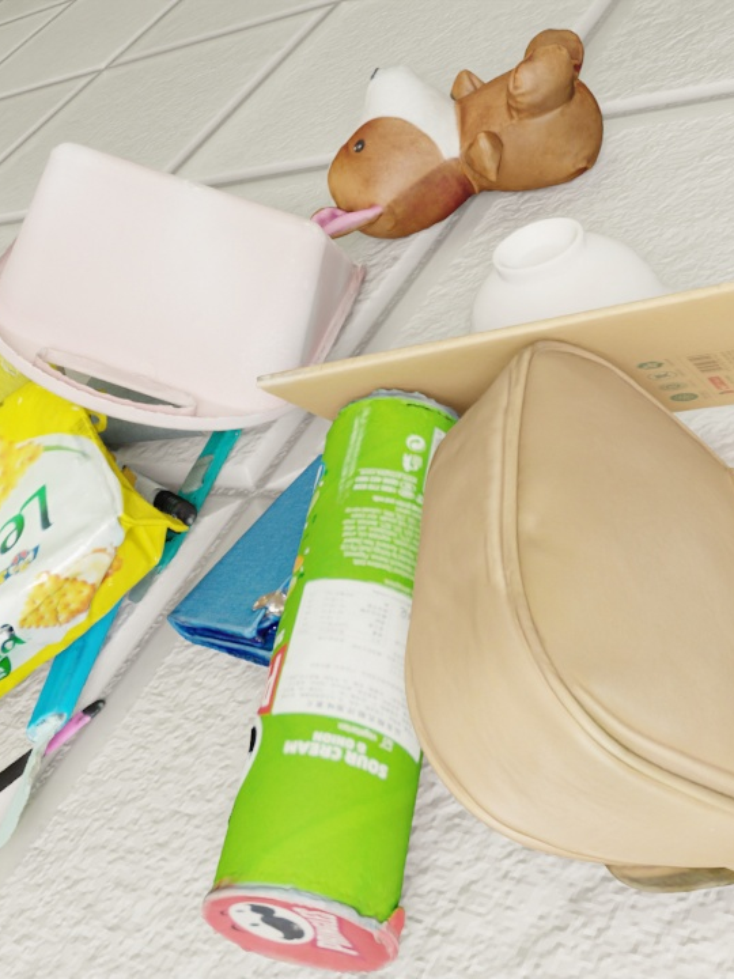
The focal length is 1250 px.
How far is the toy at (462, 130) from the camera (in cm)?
85.3
